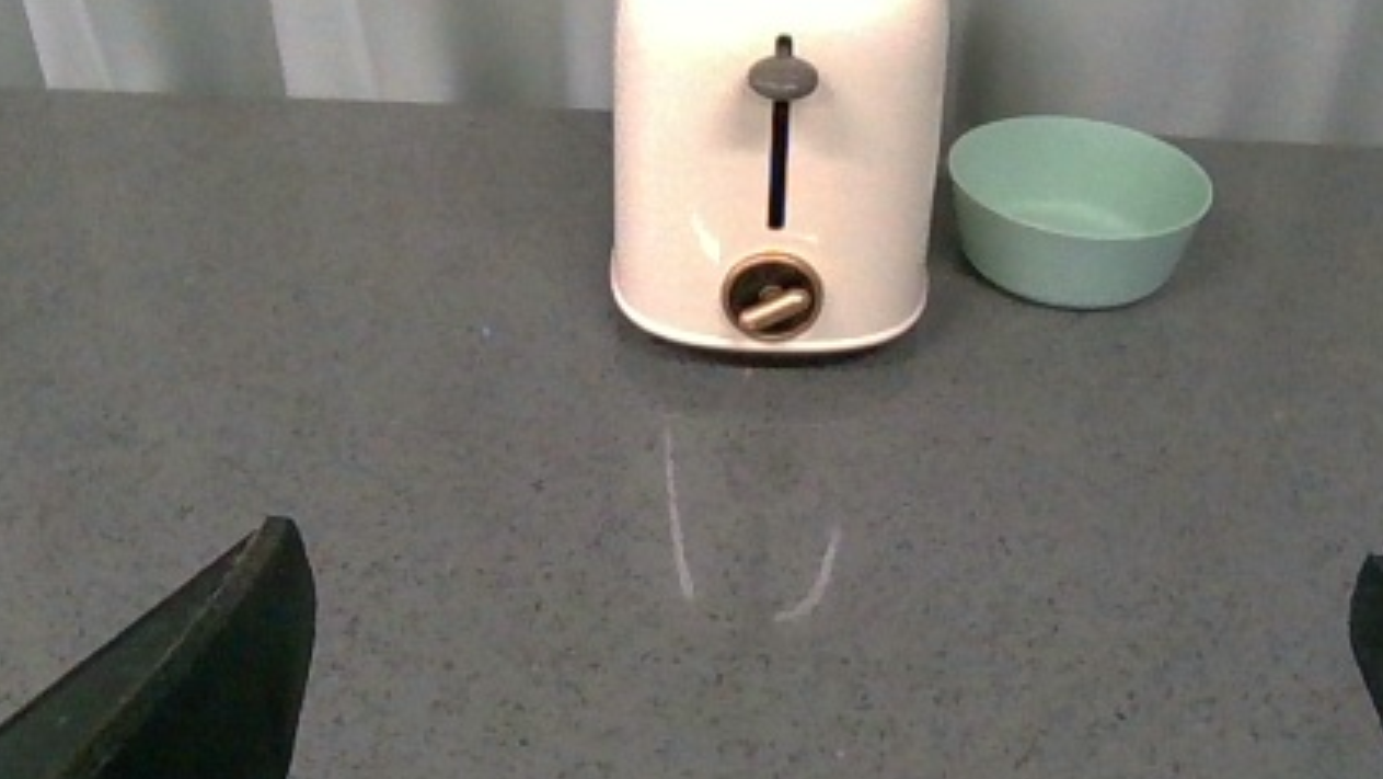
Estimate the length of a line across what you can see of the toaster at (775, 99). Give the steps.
Actual span ≈ 12.2 cm
Opposite edges: (614, 98), (940, 102)
Span in pixels = √((940 - 614)² + (102 - 98)²) = 326 px
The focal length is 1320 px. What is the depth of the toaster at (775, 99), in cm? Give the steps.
Distance = focal length × actual span / span in pixels = 1320 × 12.2 / 326 = 49.4 cm
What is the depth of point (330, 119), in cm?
76.0
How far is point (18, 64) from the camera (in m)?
0.790
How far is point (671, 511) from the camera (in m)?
0.472
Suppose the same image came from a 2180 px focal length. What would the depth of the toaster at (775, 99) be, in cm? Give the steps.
Distance = focal length × actual span / span in pixels = 2180 × 12.2 / 326 = 81.6 cm
